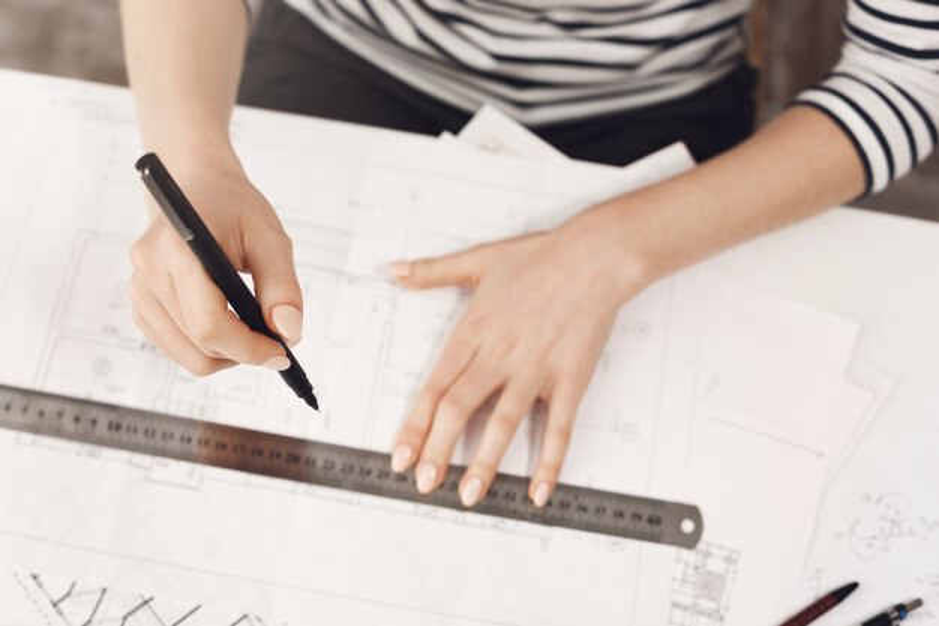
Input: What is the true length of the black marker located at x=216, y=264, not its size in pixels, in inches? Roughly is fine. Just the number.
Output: 6
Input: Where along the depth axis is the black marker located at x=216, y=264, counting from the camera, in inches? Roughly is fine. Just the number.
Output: 26
